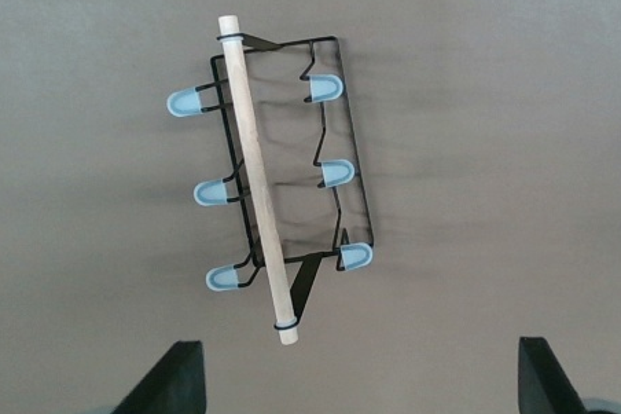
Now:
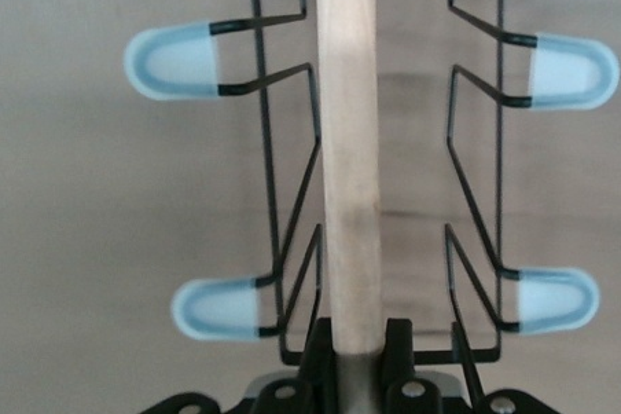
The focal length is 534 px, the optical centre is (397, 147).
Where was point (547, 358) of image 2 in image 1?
[416, 260]
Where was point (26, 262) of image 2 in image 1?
[76, 231]
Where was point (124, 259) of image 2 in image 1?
[142, 223]
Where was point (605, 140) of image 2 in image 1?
[431, 120]
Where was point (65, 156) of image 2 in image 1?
[101, 158]
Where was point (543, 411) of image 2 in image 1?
on the gripper
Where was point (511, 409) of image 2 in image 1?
on the gripper
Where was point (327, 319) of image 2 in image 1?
on the gripper
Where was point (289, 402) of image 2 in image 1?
on the gripper
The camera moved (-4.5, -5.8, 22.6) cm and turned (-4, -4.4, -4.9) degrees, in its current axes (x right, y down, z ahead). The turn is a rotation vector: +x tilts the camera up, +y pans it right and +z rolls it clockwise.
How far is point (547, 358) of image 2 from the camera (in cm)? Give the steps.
In image 1: (416, 260)
Lens distortion: small
Corrected for the turn = (416, 260) rotated by (4, 4.4, 4.9) degrees = (449, 225)
Shift in y = 225 - 358 = -133 px
Pixels from centre = 225 - 147 = 78 px
Depth = (focal length * move down - pixels from centre * move ahead) / shift = (534 * (-5.8) - 78 * 22.6) / (-133) = (-3097.2 - 1762.8) / (-133) = -4860 / (-133) = 36.5 cm
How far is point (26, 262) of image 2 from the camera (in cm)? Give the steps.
In image 1: (76, 231)
Lens distortion: small
Corrected for the turn = (76, 231) rotated by (4, 4.4, 4.9) degrees = (127, 166)
Shift in x = 127 - 26 = 101 px
Pixels from centre = 127 - 397 = -270 px
Depth = (focal length * move right - pixels from centre * move ahead) / shift = (534 * (-4.5) - (-270) * 22.6) / 101 = (-2403 - (-6102)) / 101 = 3699 / 101 = 36.6 cm
